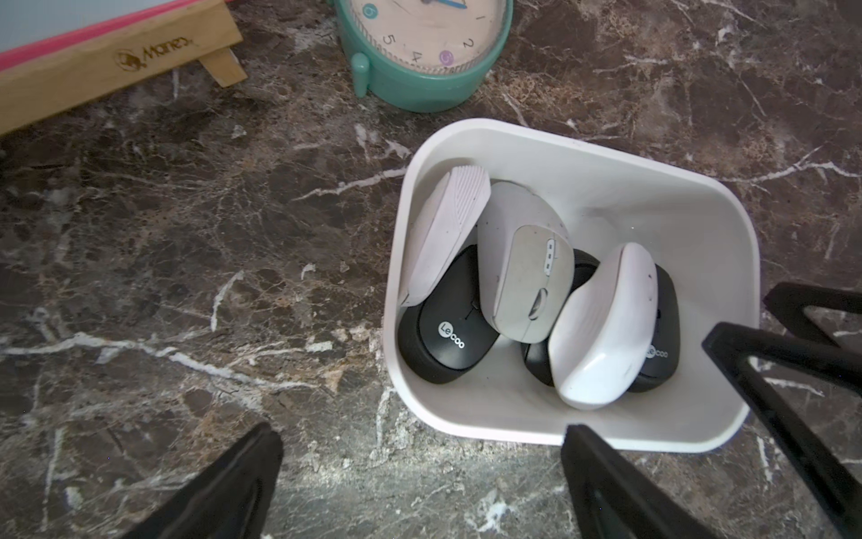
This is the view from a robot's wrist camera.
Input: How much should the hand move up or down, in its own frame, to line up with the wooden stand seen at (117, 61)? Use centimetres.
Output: Up 10.7 centimetres.
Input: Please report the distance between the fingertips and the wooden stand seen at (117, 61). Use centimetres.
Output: 21.9 centimetres.
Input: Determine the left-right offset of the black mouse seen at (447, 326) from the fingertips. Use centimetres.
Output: Right 1.7 centimetres.
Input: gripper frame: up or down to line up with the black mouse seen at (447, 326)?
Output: Down.
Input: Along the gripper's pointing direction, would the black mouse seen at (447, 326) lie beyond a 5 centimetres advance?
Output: Yes.
